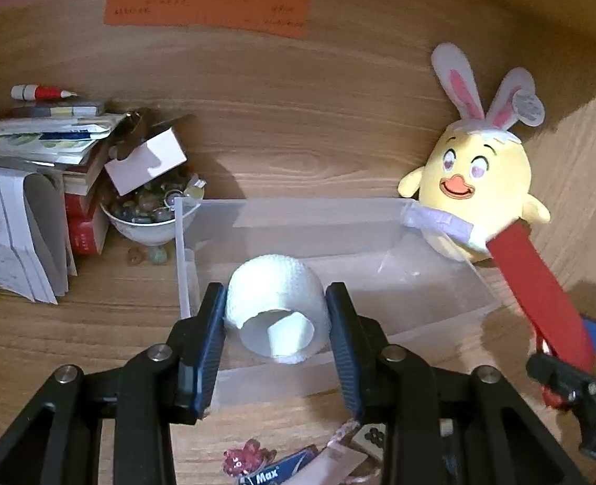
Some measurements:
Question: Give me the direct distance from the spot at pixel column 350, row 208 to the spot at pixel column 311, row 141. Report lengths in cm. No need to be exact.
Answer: 11

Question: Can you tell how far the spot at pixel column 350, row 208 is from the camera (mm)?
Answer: 323

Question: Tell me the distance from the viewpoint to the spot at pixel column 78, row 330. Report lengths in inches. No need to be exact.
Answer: 9

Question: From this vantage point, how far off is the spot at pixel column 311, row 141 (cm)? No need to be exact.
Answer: 37

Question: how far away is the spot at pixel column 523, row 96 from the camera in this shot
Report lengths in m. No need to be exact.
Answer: 0.32

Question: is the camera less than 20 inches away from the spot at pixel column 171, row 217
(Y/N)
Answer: Y

